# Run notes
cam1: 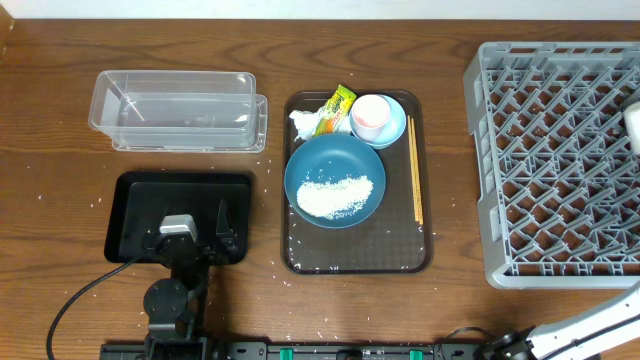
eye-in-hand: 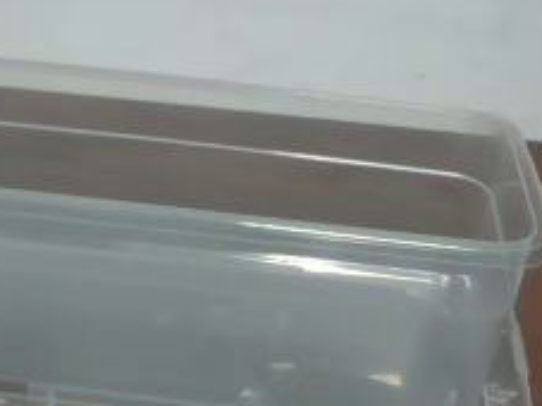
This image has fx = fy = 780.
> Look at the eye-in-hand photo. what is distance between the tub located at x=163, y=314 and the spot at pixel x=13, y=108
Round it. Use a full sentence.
The tub located at x=163, y=314 and the spot at pixel x=13, y=108 sit about 0.16 meters from each other.
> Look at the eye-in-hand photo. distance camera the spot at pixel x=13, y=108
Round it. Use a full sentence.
The scene depth at the spot at pixel x=13, y=108 is 0.41 meters.
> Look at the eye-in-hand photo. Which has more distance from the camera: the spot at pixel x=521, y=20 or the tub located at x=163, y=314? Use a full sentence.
Comparing the tub located at x=163, y=314 with the spot at pixel x=521, y=20, the object at greater depth is the spot at pixel x=521, y=20.
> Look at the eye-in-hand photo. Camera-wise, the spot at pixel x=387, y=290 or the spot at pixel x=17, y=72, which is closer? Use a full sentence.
Between the spot at pixel x=387, y=290 and the spot at pixel x=17, y=72, the lens is nearest to the spot at pixel x=387, y=290.
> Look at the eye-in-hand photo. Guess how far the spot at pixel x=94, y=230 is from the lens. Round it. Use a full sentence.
The range from the camera to the spot at pixel x=94, y=230 is 0.29 meters.
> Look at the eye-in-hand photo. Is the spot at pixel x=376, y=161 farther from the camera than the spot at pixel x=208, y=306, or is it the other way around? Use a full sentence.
As for the spot at pixel x=376, y=161 and the spot at pixel x=208, y=306, the farther away is the spot at pixel x=376, y=161.
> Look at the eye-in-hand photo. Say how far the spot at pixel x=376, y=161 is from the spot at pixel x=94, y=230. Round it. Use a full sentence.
The segment joining the spot at pixel x=376, y=161 and the spot at pixel x=94, y=230 has a length of 0.15 meters.
